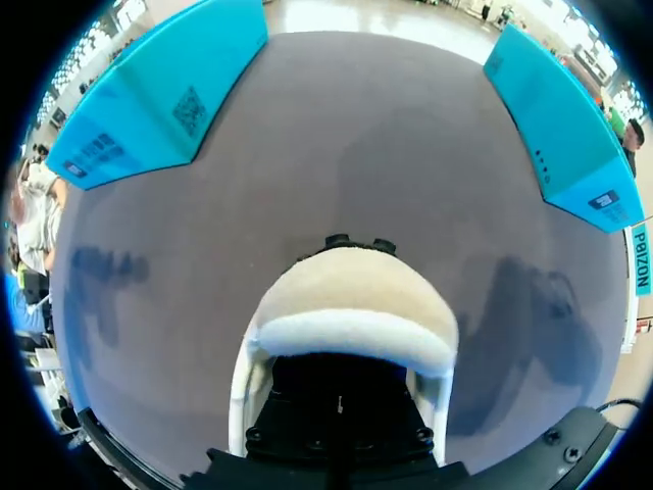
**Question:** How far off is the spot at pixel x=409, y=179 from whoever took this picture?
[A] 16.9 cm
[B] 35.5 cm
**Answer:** [A] 16.9 cm

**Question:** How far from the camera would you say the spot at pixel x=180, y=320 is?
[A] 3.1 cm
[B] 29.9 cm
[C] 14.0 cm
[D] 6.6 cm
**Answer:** [C] 14.0 cm

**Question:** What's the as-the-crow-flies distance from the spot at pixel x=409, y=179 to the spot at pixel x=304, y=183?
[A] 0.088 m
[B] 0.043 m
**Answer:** [A] 0.088 m

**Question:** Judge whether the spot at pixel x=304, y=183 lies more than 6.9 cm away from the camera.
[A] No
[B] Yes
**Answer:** [B] Yes

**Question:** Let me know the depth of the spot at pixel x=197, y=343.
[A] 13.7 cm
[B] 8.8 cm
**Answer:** [A] 13.7 cm

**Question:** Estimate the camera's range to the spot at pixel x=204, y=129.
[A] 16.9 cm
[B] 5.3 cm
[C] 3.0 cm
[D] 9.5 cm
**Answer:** [A] 16.9 cm

